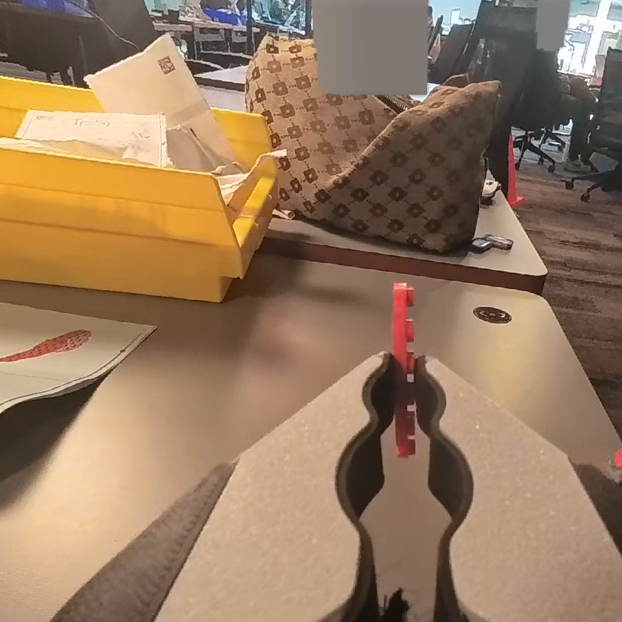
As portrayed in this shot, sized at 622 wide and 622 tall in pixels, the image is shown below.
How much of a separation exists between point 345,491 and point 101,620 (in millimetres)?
38

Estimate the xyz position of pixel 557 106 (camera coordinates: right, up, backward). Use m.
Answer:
(1.838, 1.471, -4.148)

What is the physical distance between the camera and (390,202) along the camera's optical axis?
60.4cm

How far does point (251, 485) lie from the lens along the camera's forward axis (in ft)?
0.297

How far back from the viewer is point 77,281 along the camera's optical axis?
1.552 feet

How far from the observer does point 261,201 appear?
1.768 ft

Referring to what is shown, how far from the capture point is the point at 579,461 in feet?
0.977

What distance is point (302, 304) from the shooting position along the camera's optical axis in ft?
1.572

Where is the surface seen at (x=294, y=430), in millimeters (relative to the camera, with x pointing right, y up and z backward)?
(-3, -23, -104)

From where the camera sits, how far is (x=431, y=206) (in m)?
0.600

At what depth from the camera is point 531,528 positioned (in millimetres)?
74

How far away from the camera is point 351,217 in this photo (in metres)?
0.620

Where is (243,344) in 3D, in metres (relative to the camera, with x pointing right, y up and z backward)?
(-0.044, -0.027, -0.408)
